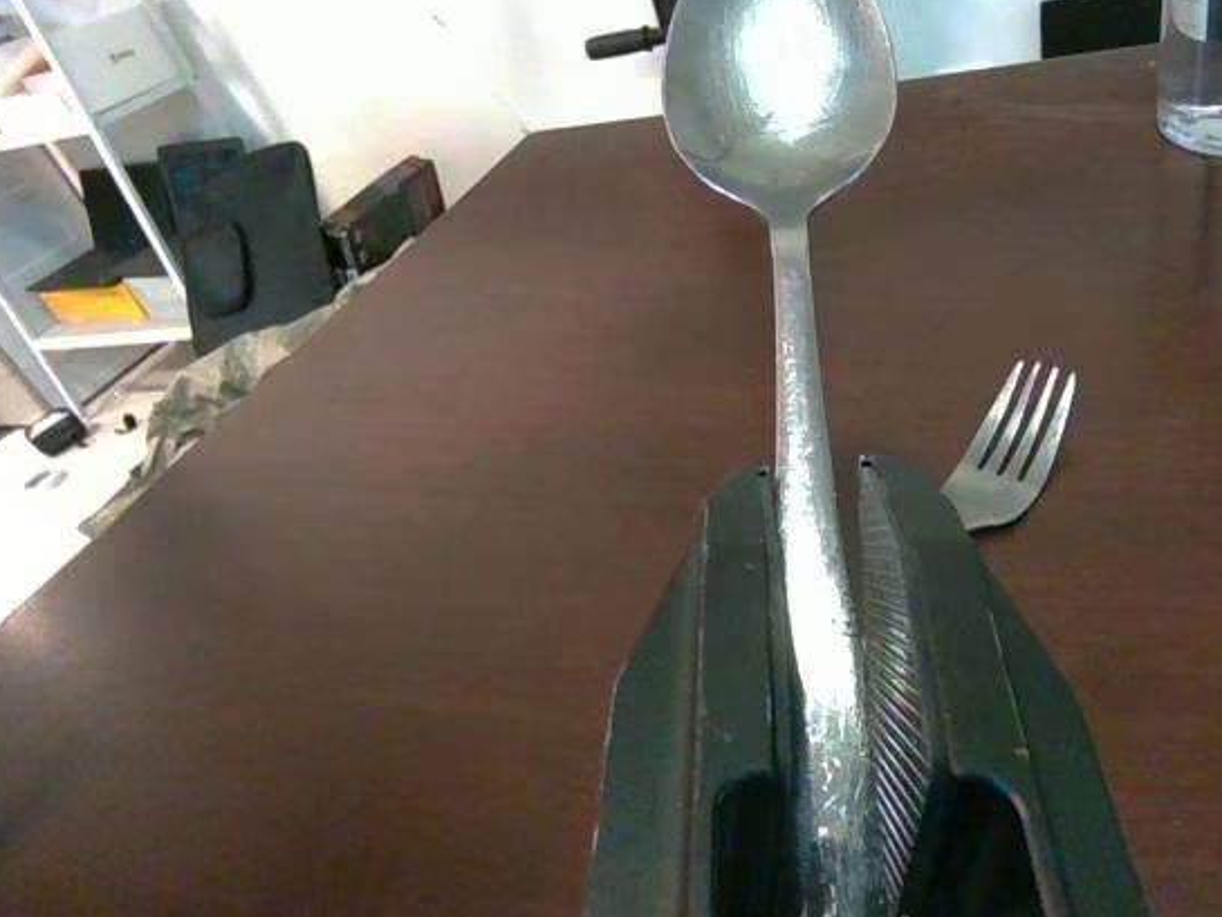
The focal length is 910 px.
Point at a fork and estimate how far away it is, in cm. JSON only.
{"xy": [1012, 445], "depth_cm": 23.8}
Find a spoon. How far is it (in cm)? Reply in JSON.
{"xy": [779, 57], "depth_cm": 15.1}
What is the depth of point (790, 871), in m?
0.066
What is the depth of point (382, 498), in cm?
29.7
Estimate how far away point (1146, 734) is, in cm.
16.8
